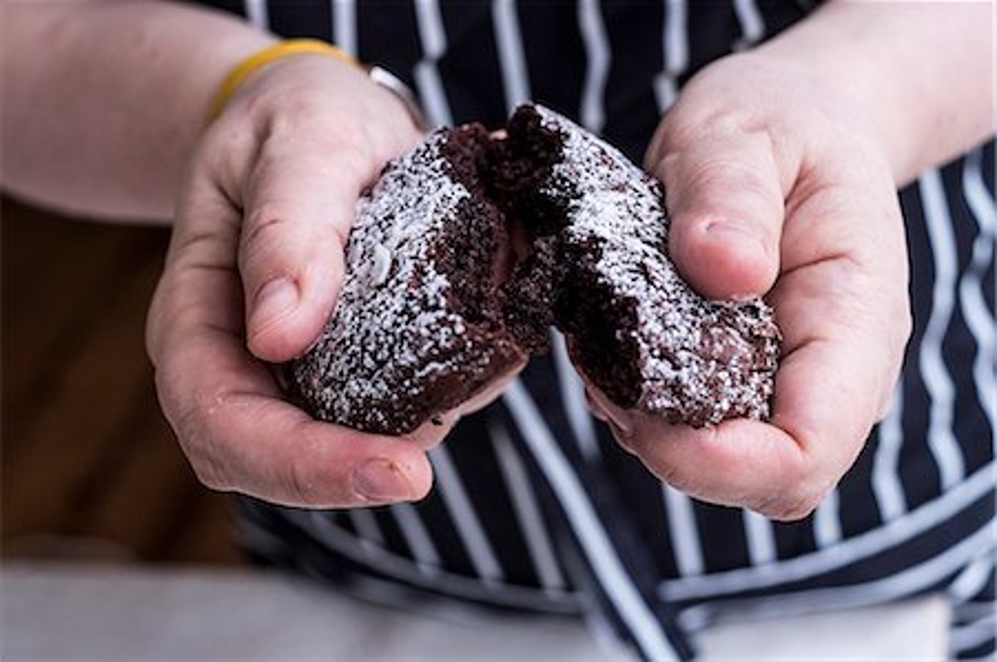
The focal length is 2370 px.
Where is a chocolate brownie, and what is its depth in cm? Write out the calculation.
Location: (526, 277)
Endpoints: (348, 273), (769, 308)
Size in pixels = sqrt((769 - 348)^2 + (308 - 273)^2) = 422 px
Physical size ≈ 9.3 cm
Distance from the camera = focal length * physical size / size in pixels = 2370 * 9.3 / 422 = 52.2 cm
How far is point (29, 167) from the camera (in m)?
0.683
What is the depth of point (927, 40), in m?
0.620
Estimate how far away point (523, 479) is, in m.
0.679
